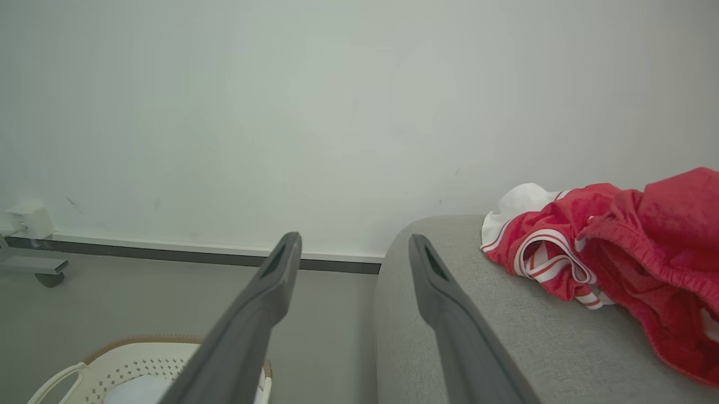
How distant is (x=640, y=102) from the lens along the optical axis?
22.97 inches

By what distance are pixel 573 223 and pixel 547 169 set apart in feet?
1.599

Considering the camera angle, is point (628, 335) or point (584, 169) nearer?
point (628, 335)

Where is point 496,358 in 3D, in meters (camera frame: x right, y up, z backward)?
(0.031, -0.031, -0.061)

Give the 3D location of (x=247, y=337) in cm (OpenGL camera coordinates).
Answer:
(-2.8, -2.8, -6.7)

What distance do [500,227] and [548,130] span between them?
425 millimetres

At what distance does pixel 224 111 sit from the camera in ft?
2.055

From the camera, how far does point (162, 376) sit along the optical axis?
0.473m

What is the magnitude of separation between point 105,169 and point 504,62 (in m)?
0.999

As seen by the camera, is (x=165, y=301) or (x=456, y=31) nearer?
(x=456, y=31)

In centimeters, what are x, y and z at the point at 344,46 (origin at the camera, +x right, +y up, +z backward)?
(-3.0, 36.1, -55.8)

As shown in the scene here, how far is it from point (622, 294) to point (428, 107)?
499 mm

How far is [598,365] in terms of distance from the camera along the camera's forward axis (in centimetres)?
22.0

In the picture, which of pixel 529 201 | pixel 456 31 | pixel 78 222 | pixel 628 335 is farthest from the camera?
pixel 78 222

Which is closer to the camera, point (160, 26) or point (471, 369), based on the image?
point (471, 369)

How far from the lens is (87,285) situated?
723mm

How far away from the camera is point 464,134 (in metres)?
0.639

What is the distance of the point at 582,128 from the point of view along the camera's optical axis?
0.619m

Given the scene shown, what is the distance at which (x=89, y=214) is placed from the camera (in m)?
0.770

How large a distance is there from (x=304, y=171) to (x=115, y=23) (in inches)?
19.37

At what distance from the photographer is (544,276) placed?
0.911 ft

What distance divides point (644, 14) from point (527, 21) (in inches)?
9.53

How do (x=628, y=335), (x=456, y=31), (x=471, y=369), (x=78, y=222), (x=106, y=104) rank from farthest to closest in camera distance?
1. (x=78, y=222)
2. (x=106, y=104)
3. (x=456, y=31)
4. (x=628, y=335)
5. (x=471, y=369)
